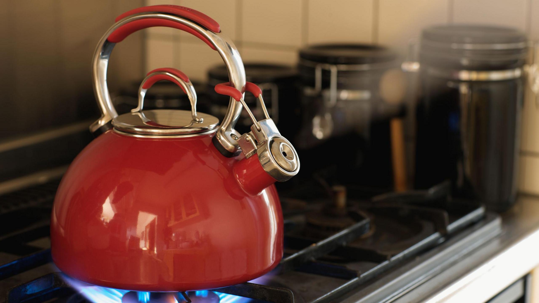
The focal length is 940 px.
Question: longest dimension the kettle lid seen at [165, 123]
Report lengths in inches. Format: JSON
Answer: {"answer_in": 3.9}

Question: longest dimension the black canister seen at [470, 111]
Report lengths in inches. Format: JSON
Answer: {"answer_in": 8.7}

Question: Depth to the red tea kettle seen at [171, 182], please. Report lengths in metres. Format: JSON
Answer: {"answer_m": 0.824}

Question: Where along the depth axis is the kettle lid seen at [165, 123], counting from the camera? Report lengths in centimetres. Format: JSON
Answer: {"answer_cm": 87.2}

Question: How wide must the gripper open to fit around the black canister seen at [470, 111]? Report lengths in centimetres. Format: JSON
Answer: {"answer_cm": 13.3}

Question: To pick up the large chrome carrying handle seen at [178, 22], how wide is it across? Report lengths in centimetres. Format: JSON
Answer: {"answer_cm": 13.8}

